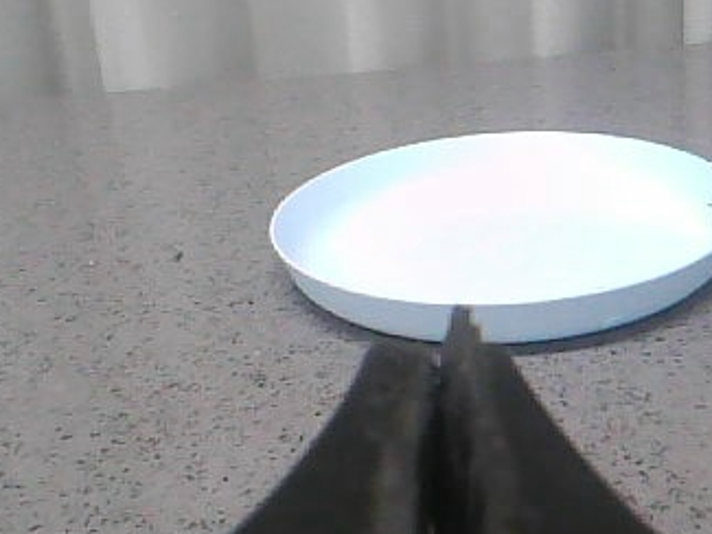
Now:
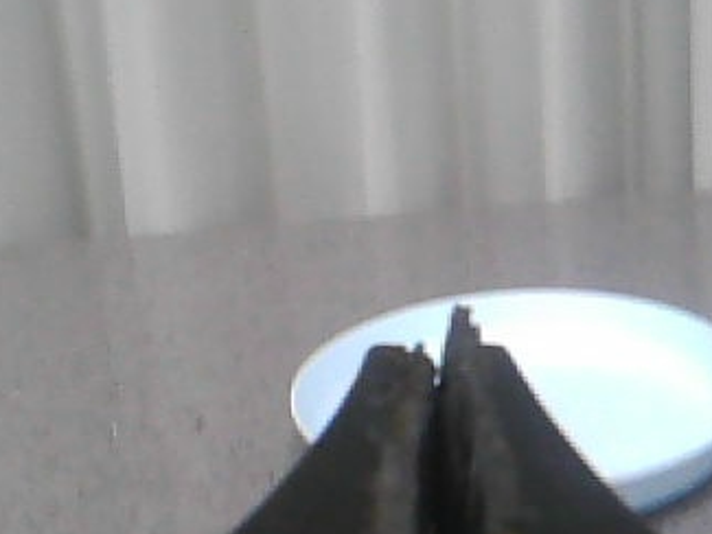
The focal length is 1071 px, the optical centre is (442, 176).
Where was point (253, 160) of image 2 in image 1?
[231, 15]
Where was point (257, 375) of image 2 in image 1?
[237, 213]
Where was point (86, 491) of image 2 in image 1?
[62, 316]
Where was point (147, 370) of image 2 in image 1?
[125, 211]
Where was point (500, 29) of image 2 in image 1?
out of view
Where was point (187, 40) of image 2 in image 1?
out of view
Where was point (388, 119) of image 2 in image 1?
out of view
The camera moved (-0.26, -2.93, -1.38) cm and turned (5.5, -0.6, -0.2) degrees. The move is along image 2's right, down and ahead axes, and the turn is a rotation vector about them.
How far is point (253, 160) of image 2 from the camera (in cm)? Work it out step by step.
Match in image 1: (231, 15)
Lens distortion: small
With the camera's turn undone = (231, 15) rotated by (-5.5, 0.6, 0.2) degrees = (245, 118)
Shift in y = 118 - 160 = -42 px
Pixels from centre = 118 - 176 = -58 px
Depth = (focal length * move down - pixels from centre * move ahead) / shift = (1071 * (-2.93) - (-58) * (-1.38)) / (-42) = (-3138.03 - 80.04) / (-42) = -3218.07 / (-42) = 76.6 cm
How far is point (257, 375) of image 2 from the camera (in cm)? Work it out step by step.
Match in image 1: (237, 213)
Lens distortion: small
With the camera's turn undone = (237, 213) rotated by (-5.5, 0.6, 0.2) degrees = (247, 316)
Shift in y = 316 - 375 = -59 px
Pixels from centre = 316 - 176 = 140 px
Depth = (focal length * move down - pixels from centre * move ahead) / shift = (1071 * (-2.93) - 140 * (-1.38)) / (-59) = (-3138.03 - (-193.2)) / (-59) = -2944.83 / (-59) = 49.9 cm
